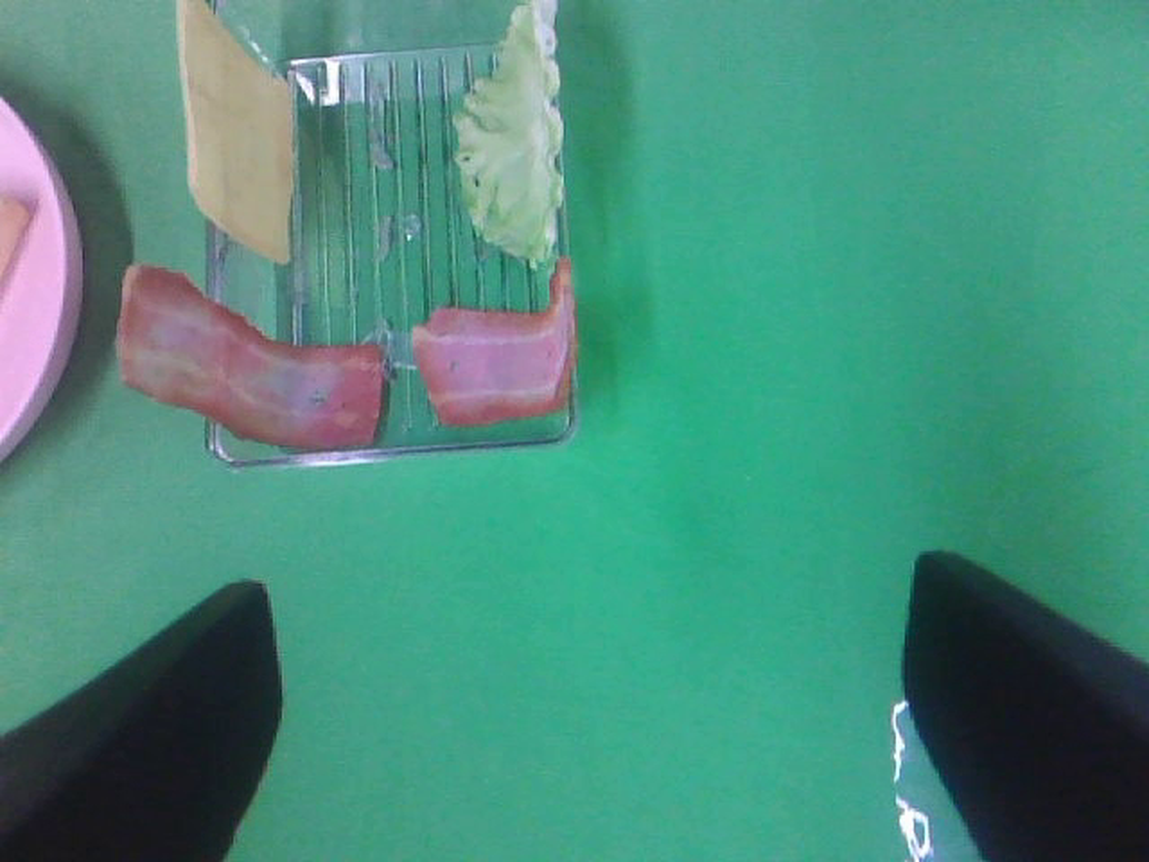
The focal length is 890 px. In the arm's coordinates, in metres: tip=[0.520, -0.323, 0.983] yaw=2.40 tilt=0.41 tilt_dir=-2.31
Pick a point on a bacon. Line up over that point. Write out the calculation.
Bacon: pixel (498, 360)
Going straight down, the gripper lands at: (560, 499)
Gap right in the image ≈ -0.025 m
Gap up in the image ≈ 0.057 m
Image right, in the arm's axes = (cos(yaw), sin(yaw)) = (cos(2.40), sin(2.40)) = (-0.737, 0.675)
Image up, in the arm's axes = (-sin(yaw), cos(yaw)) = (-0.675, -0.737)
Move = gap right * image right + gap up * image up = -0.025 * (-0.737, 0.675) + 0.057 * (-0.675, -0.737) = (-0.020, -0.059) m
New position = tip + move = (0.520, -0.323) + (-0.020, -0.059) = (0.500, -0.382) m
Length of the move = sqrt((-0.020)^2 + (-0.059)^2) = 0.062 m
Lined up to begin with (within 0.02 m)? 0.062 >= 0.02, so no
